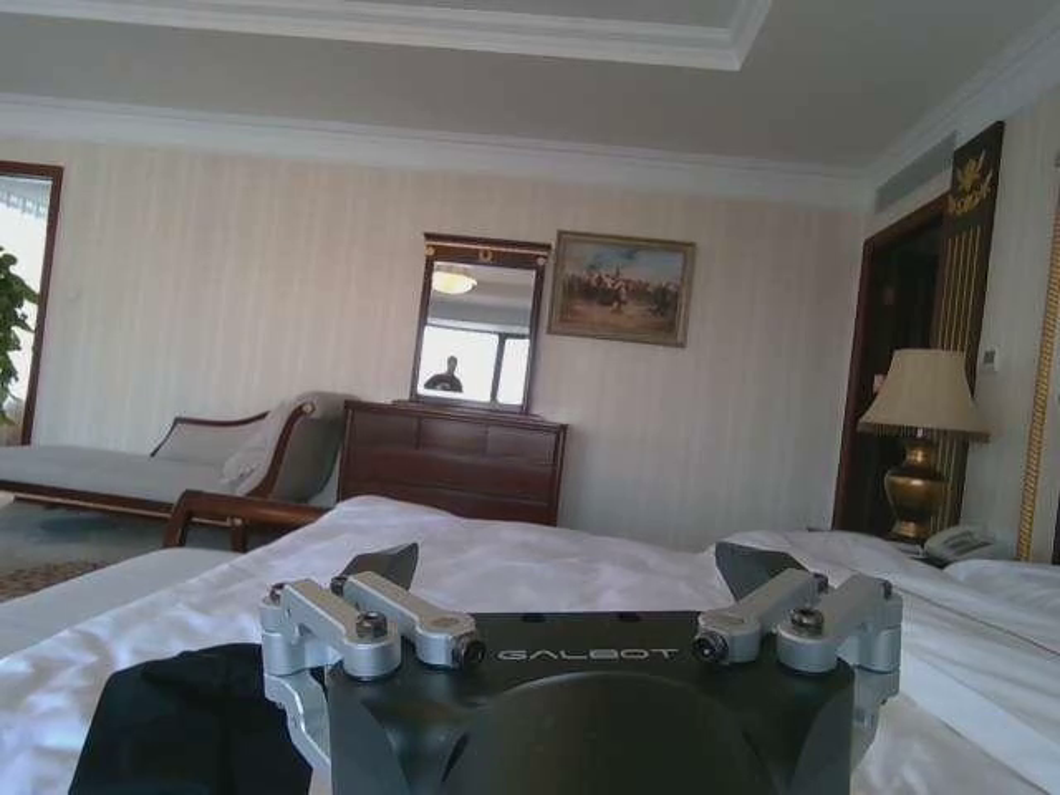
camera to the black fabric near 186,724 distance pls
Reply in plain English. From where the picture was taken, the black fabric near 186,724 is about 44 centimeters away.
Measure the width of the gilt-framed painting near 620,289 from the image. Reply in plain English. The estimated width of the gilt-framed painting near 620,289 is 77 centimeters.
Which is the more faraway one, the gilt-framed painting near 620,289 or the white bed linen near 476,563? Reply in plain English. In this photo, of the gilt-framed painting near 620,289 and the white bed linen near 476,563, the more distant one is the gilt-framed painting.
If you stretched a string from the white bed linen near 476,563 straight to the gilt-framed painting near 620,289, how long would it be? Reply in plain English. Going straight from the white bed linen near 476,563 to the gilt-framed painting near 620,289 covers 271 centimeters.
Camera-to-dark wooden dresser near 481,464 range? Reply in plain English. From the lens, the dark wooden dresser near 481,464 is about 330 centimeters away.
